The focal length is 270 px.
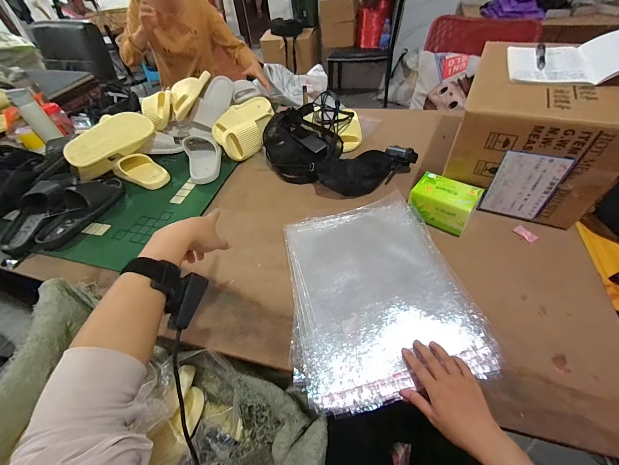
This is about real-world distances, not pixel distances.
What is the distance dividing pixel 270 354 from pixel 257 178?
518mm

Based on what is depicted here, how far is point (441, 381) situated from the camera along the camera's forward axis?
410 mm

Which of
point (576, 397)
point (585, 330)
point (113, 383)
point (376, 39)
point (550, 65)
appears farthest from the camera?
point (376, 39)

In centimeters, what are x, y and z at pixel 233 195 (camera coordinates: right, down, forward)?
(-22.0, -10.8, 79.3)

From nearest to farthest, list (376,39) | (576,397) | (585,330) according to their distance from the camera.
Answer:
(576,397)
(585,330)
(376,39)

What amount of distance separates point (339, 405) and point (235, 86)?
40.16 inches

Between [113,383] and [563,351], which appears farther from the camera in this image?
[563,351]

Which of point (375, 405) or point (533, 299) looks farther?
point (533, 299)

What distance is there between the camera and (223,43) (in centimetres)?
120.6

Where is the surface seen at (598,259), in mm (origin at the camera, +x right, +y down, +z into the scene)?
(580, 54, 550)

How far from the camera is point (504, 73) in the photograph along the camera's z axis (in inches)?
23.17

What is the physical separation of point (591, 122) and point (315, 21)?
2134 millimetres

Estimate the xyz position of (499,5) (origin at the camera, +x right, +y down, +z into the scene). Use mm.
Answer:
(1017, -1212, 1469)

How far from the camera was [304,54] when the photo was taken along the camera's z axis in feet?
6.627

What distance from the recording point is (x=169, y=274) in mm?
314

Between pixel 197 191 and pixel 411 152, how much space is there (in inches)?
23.97

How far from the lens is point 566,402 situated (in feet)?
1.331

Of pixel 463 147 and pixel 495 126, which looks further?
pixel 463 147

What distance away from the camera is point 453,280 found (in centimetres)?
53.6

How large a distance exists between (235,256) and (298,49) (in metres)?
1.953

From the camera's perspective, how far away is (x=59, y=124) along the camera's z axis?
101.2 cm

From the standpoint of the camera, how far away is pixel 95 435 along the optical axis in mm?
204

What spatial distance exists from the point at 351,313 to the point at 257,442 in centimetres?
29.5
